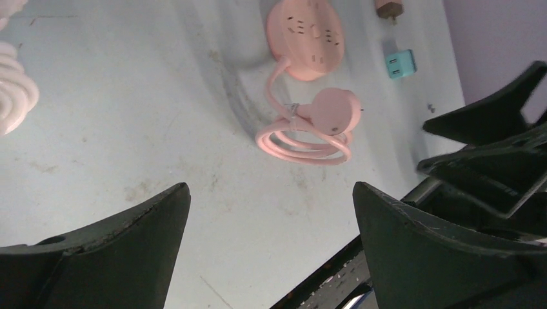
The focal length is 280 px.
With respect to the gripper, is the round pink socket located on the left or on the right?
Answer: right
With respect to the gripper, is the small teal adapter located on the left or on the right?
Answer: right
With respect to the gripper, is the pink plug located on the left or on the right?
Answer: right
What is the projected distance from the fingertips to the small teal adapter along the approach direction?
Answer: around 31.2 centimeters
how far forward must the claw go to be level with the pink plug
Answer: around 7.5 centimeters
